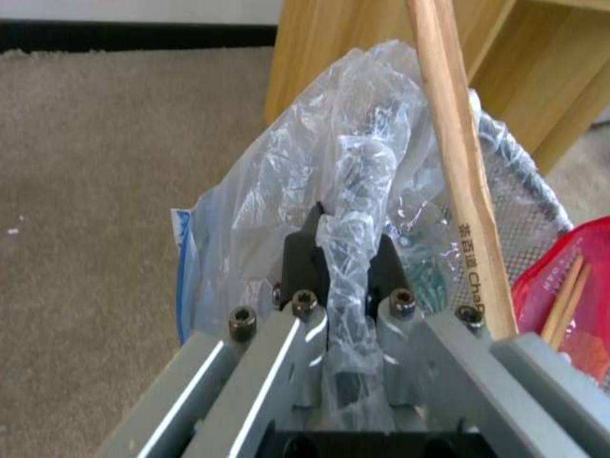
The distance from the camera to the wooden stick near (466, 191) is 11.9 cm.
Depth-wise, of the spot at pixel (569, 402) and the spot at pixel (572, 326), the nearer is the spot at pixel (569, 402).
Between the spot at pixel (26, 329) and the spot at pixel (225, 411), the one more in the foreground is the spot at pixel (225, 411).
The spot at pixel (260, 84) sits 80.2 cm from the camera.
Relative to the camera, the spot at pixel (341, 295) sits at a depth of 10.6 cm.
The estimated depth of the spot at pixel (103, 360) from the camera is 38.3 cm.
